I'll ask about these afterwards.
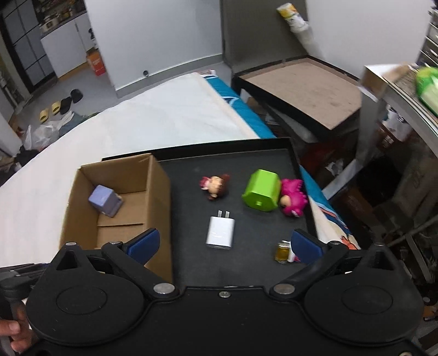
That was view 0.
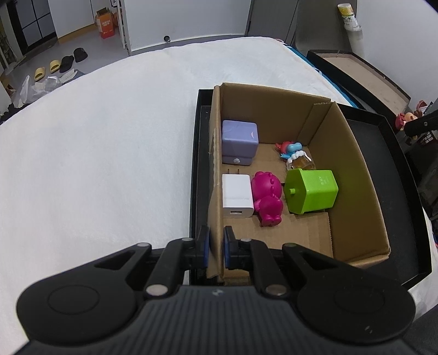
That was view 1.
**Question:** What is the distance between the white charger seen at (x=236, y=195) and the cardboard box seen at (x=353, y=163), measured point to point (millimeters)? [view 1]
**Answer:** Straight line: 137 millimetres.

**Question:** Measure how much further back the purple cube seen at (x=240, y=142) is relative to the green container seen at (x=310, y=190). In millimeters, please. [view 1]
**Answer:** The purple cube seen at (x=240, y=142) is farther by 31 millimetres.

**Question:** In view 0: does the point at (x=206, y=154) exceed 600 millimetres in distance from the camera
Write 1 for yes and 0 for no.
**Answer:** 0

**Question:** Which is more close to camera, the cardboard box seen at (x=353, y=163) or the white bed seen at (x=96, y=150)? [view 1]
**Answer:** The cardboard box, by the look of it.

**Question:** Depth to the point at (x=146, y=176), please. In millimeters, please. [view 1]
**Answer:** Approximately 262 millimetres.

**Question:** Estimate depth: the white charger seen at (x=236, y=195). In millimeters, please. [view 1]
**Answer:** Around 221 millimetres.

